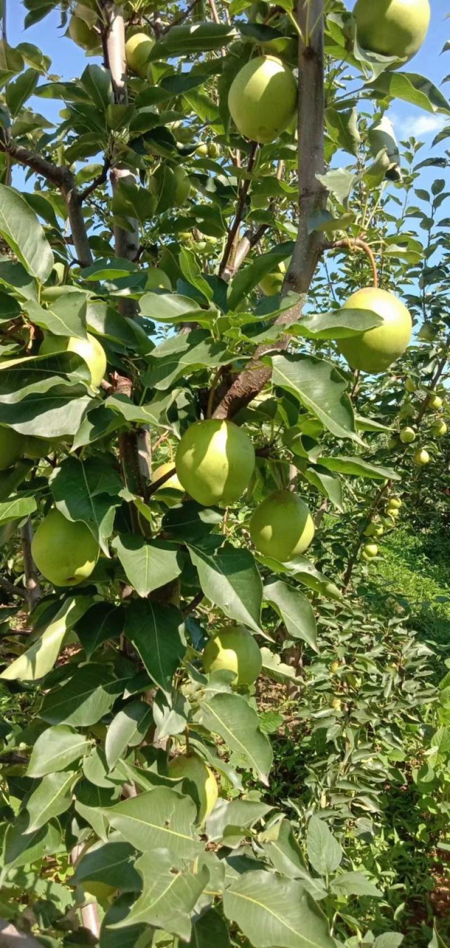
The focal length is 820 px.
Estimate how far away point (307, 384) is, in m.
0.641
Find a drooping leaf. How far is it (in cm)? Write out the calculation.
Pixel: (239, 731)
Opposite edges: (212, 697), (267, 784)
Apparent span = √((267 − 212)² + (784 − 697)²) = 103 px
True span ≈ 9.6 cm
Distance = focal length × true span ÷ apparent span = 820 × 9.6 ÷ 103 = 76.4 cm
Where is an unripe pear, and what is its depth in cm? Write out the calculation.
Pixel: (262, 99)
Opposite edges: (257, 140), (269, 56)
Apparent span = √((269 − 257)² + (140 − 56)²) = 85 px
True span ≈ 7.6 cm
Distance = focal length × true span ÷ apparent span = 820 × 7.6 ÷ 85 = 73.3 cm
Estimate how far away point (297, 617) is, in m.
0.823
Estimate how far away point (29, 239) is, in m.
0.680
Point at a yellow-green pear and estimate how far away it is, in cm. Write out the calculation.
Pixel: (380, 337)
Opposite edges: (368, 372), (386, 290)
Apparent span = √((386 − 368)² + (372 − 290)²) = 84 px
True span ≈ 7.3 cm
Distance = focal length × true span ÷ apparent span = 820 × 7.3 ÷ 84 = 71.3 cm
